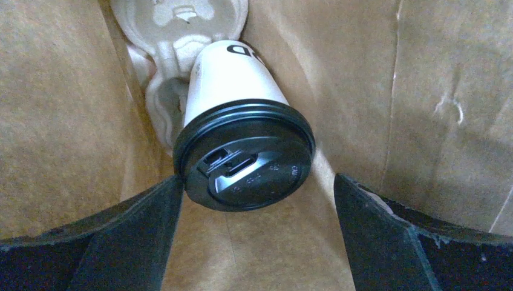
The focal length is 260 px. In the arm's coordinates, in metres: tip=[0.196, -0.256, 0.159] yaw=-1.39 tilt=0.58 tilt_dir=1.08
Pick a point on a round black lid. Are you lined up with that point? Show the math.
Round black lid: pixel (244, 145)
Spot straight below the gripper: (257, 179)
Gap right in the image ≈ -0.003 m
Gap up in the image ≈ 0.025 m
Image right, in the arm's axes = (cos(yaw), sin(yaw)) = (cos(-1.39), sin(-1.39)) = (0.180, -0.984)
Image up, in the arm's axes = (-sin(yaw), cos(yaw)) = (0.984, 0.180)
Move = gap right × image right + gap up × image up = -0.003 × (0.180, -0.984) + 0.025 × (0.984, 0.180) = (0.024, 0.007) m
Goal = tip + move = (0.196, -0.256) + (0.024, 0.007) = (0.220, -0.249) m
Length of the move = √(0.024² + 0.007²) = 0.025 m
Lined up (within 0.02 m)? 0.025 ≥ 0.02, so no
